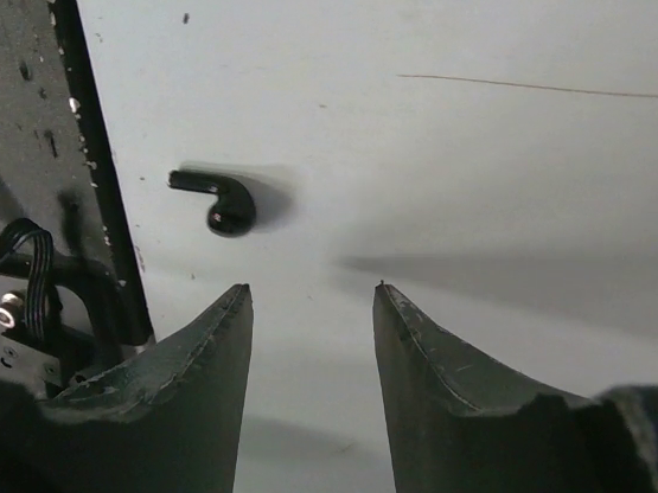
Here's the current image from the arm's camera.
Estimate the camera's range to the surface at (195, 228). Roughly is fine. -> 7 in.
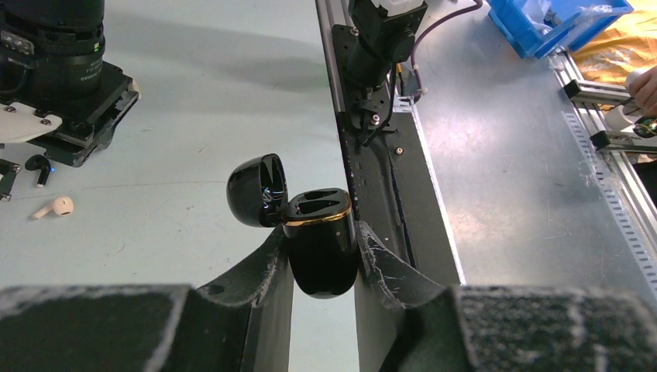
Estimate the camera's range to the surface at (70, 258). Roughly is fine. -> 12 in.
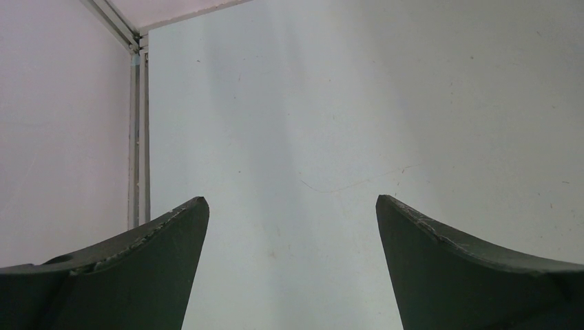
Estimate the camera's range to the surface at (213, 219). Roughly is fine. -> 16 in.
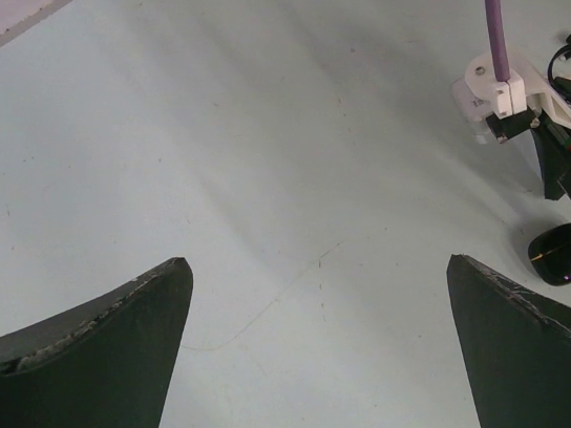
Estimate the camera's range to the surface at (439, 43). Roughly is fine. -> 17 in.
